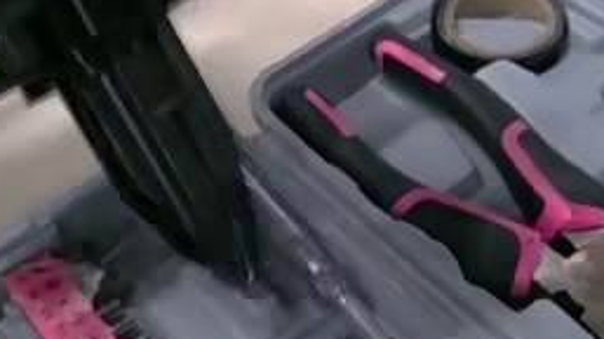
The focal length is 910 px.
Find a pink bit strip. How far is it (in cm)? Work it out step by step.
Pixel: (74, 333)
Endpoints: (39, 334), (89, 297)
Size in pixels = √((89 − 39)² + (334 − 297)²) = 62 px
True size ≈ 1.7 cm
Depth = focal length × true size ÷ size in pixels = 910 × 1.7 ÷ 62 = 25.0 cm
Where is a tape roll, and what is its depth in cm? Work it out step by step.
Pixel: (501, 17)
Endpoints: (433, 25), (567, 25)
Size in pixels = 567 − 433 = 134 px
True size ≈ 4.4 cm
Depth = focal length × true size ÷ size in pixels = 910 × 4.4 ÷ 134 = 29.9 cm
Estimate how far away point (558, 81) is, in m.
0.295
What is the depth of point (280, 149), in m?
0.280
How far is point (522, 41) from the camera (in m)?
0.306
